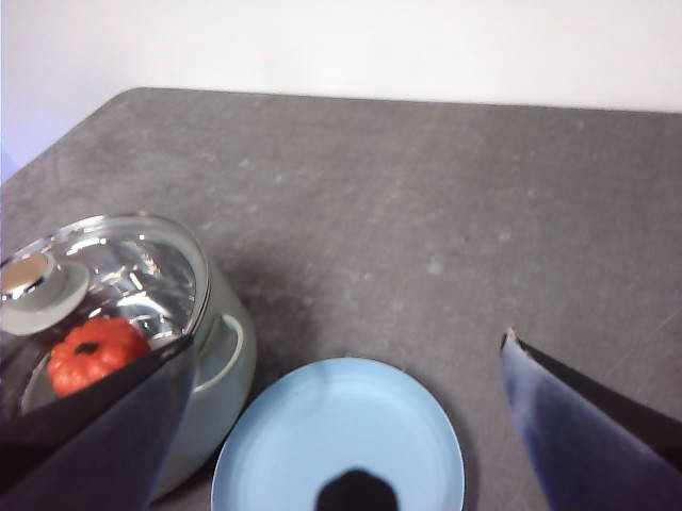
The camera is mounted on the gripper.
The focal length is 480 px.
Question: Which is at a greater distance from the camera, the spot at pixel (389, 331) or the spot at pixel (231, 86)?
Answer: spot at pixel (231, 86)

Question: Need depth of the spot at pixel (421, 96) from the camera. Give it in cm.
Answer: 77.4

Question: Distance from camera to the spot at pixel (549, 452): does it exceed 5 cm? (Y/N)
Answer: Y

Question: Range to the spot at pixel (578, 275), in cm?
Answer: 48.8

